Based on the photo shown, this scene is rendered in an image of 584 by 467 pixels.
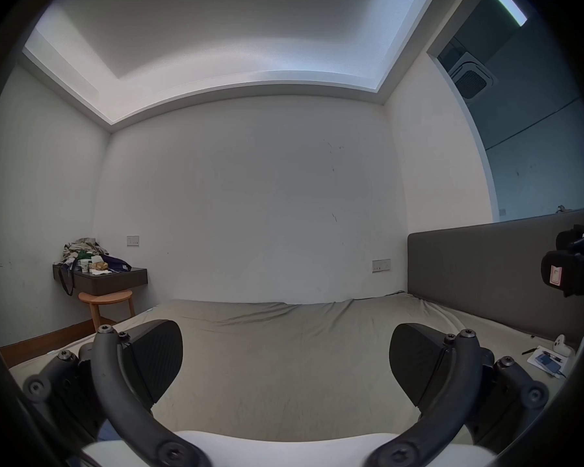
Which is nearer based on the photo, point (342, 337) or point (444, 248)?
point (342, 337)

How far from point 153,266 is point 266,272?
1010 mm

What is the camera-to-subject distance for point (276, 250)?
1348 mm

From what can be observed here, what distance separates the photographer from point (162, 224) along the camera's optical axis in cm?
131.7

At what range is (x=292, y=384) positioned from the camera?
1.528 feet

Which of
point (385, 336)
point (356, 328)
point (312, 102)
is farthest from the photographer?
point (312, 102)

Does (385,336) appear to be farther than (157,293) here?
No

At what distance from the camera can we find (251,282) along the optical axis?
1323 millimetres

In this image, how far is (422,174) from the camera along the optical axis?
1.15 meters

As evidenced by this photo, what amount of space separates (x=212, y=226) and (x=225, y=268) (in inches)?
13.35

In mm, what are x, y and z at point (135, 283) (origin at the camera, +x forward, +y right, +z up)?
(1111, -1263, -408)

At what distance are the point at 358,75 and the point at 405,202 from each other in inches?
55.46

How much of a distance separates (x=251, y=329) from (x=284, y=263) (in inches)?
22.38

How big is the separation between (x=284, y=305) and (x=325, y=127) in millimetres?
1499

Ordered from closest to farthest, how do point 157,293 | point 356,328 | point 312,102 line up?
point 356,328 < point 157,293 < point 312,102

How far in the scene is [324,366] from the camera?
0.56 meters

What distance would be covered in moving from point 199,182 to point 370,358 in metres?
1.60

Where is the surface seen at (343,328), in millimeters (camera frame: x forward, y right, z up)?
(871, 272, -498)

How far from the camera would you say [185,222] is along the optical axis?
132.9cm

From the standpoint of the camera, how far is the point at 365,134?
56.95 inches

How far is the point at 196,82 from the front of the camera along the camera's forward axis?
1303 millimetres

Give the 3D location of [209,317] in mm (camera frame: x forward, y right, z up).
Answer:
(1003, -508, -524)

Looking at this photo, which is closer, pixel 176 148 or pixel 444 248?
pixel 444 248
